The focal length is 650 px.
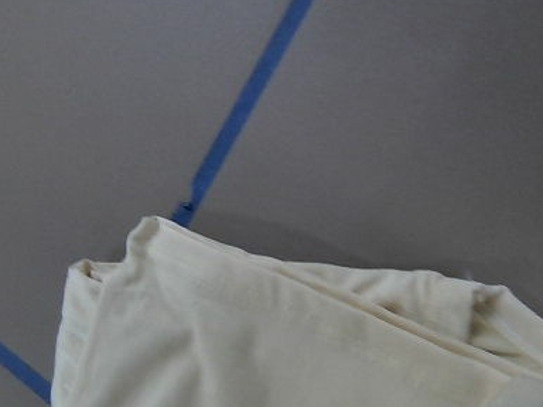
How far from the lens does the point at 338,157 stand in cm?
30.7

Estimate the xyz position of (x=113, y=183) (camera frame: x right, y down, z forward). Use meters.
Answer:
(-0.083, -0.011, 0.348)

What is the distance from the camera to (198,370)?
11.94 inches

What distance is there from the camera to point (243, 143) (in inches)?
12.76

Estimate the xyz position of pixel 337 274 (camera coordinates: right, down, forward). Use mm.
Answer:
(30, 32, 294)

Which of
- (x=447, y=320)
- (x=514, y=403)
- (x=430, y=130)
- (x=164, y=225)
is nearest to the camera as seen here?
(x=514, y=403)

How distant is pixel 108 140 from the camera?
0.351 metres

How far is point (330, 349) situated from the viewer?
11.25 inches

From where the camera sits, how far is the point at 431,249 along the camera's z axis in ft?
0.946

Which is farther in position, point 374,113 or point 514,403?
point 374,113

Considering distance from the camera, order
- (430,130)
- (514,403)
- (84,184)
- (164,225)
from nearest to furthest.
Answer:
(514,403) < (430,130) < (164,225) < (84,184)

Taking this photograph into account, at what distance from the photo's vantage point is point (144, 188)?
34.1 centimetres

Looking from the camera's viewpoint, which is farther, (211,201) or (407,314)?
(211,201)

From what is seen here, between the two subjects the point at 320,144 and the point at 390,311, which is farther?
the point at 320,144

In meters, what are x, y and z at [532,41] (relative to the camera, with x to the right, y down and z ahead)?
(0.112, -0.070, 0.282)

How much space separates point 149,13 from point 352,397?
219 mm

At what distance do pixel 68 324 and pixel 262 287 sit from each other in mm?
111

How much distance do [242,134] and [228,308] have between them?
0.282ft

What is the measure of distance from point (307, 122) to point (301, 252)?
6.2 cm

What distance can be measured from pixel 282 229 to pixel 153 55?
11.5 cm

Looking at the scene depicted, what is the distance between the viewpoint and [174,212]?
333 mm

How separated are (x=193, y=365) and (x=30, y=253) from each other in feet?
0.399

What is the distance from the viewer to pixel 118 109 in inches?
13.80
